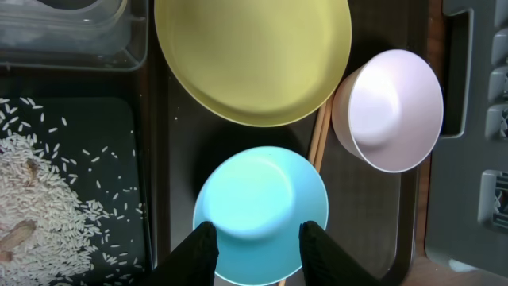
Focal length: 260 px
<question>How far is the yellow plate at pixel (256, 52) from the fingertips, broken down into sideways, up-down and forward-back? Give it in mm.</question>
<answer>1 millimetre to the right, 42 millimetres up and 192 millimetres forward.</answer>
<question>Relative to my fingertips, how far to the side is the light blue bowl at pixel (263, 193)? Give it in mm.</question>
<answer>Best guess: 9 millimetres to the right.</answer>
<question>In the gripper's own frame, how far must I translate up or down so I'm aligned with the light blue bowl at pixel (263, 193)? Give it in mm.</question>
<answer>The up/down offset of the light blue bowl at pixel (263, 193) from the tool axis, in the gripper's own frame, is 87 millimetres down.</answer>
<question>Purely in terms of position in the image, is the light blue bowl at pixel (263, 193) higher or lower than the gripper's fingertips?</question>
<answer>In the image, the light blue bowl at pixel (263, 193) appears higher than the gripper's fingertips.</answer>
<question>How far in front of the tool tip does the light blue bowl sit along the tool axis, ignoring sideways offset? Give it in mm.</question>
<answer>Around 140 millimetres to go.</answer>
